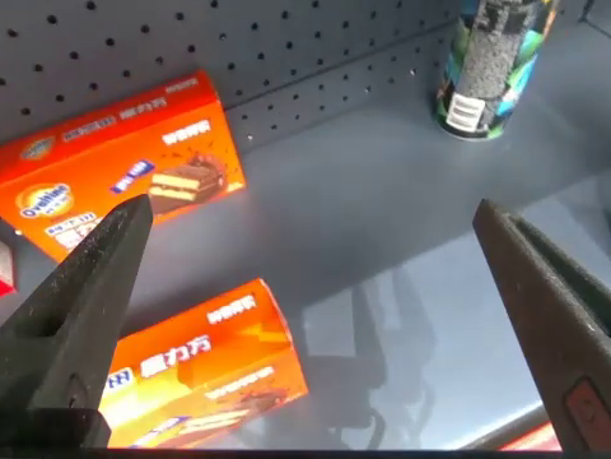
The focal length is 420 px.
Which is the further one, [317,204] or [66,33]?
[317,204]

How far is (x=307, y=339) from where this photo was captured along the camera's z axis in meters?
0.29

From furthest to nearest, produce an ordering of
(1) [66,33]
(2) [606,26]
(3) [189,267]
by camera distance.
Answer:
(2) [606,26]
(3) [189,267]
(1) [66,33]

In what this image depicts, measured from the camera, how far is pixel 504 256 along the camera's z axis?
0.353ft

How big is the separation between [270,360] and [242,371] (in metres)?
0.01

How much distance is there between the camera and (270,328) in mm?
191

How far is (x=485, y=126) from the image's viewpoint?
0.36m

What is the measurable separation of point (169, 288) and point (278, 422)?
130 millimetres

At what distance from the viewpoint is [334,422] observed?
26.2 centimetres

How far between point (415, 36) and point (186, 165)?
0.23 metres

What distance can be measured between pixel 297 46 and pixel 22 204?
23.7cm

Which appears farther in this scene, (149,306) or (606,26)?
(606,26)

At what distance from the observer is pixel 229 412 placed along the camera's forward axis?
8.91 inches

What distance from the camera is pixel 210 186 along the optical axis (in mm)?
351

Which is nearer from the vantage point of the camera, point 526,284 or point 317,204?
point 526,284

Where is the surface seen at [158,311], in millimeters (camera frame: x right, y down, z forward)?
(-111, 62, 310)

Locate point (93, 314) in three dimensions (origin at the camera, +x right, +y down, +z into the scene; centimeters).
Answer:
(-4.2, 1.7, 8.0)

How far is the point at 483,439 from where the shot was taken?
254 mm

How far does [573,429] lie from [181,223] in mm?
317

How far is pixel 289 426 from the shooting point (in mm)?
261

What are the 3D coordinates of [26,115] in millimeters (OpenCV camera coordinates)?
(-194, -79, 279)

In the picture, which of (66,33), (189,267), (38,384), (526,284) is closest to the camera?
(38,384)

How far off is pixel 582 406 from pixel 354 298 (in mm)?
227
